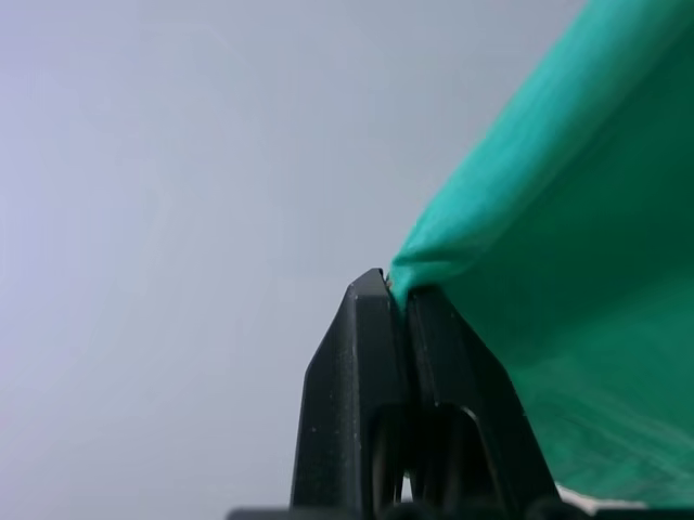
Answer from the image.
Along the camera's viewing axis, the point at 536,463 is 0.059 m out.
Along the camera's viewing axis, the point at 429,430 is 0.064 m out.
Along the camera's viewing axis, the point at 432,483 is 0.067 m out.
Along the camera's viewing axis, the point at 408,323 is 0.077 m out.
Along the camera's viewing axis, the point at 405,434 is 0.064 m out.
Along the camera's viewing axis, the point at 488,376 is 0.067 m out.
